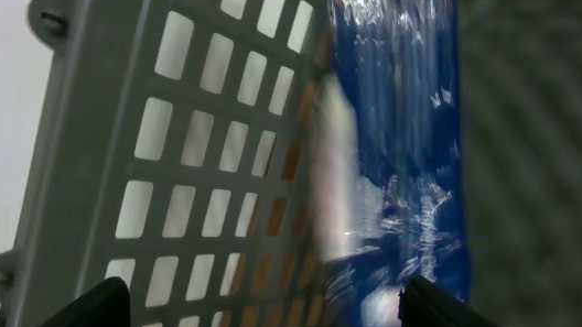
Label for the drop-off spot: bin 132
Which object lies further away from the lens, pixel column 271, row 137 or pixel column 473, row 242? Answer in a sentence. As for pixel column 271, row 137 and pixel column 473, row 242, the farther away is pixel column 473, row 242.
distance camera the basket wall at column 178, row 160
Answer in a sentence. The basket wall at column 178, row 160 has a depth from the camera of 0.161 m.
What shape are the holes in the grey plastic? Rectangular, with rounded corners
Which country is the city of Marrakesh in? Morocco
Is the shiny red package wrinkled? The shiny package is blue, not red.
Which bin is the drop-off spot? The drop-off spot is bin 132.
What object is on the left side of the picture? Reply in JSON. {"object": "grey plastic basket"}
